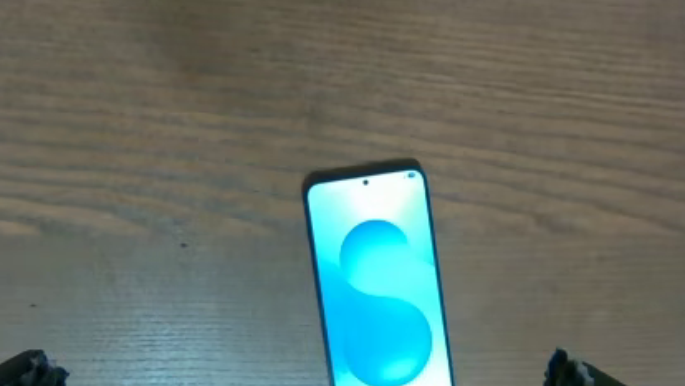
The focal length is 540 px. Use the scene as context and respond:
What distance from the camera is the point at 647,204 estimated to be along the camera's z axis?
0.37 m

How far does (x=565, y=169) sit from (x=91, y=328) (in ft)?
1.01

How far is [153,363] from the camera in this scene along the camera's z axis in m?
0.30

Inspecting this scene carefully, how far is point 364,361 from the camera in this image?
1.047ft

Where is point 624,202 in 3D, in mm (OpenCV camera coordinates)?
(186, 7, 367)

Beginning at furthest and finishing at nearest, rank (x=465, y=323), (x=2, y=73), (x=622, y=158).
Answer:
(x=622, y=158), (x=465, y=323), (x=2, y=73)

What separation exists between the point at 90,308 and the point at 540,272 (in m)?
0.28

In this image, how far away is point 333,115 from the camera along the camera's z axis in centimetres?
32.6

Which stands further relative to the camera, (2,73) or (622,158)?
(622,158)

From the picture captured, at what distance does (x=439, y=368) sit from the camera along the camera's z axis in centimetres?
32.9

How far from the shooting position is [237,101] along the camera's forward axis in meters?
0.31

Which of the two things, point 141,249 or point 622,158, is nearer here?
point 141,249

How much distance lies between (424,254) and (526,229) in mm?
75

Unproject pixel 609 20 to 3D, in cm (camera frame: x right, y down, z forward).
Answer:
(17.6, -11.4, 36.6)

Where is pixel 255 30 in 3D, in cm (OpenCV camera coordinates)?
(-5.2, -9.6, 31.6)

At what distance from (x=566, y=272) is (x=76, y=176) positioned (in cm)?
30.8

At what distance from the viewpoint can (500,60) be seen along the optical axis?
34.9cm

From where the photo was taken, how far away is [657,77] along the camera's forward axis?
1.226ft

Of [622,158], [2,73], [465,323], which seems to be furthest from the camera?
[622,158]

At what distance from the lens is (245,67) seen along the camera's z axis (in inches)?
12.39

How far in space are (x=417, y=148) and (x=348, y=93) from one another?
0.06 m

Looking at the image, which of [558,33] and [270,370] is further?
[558,33]

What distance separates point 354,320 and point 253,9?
0.634 ft
